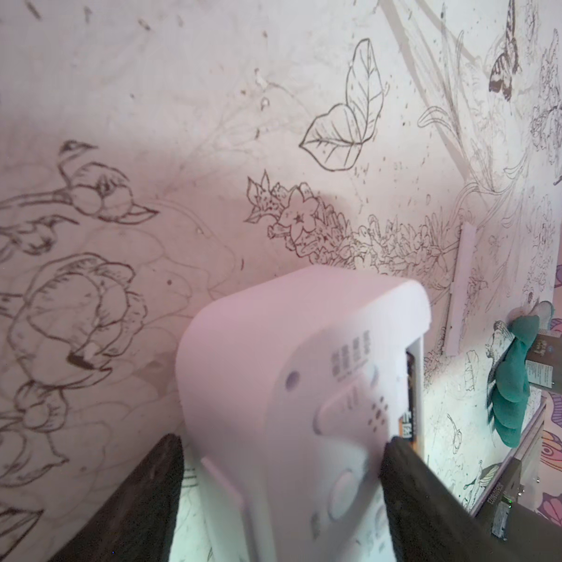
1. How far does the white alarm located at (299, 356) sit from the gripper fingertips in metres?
0.04 meters.
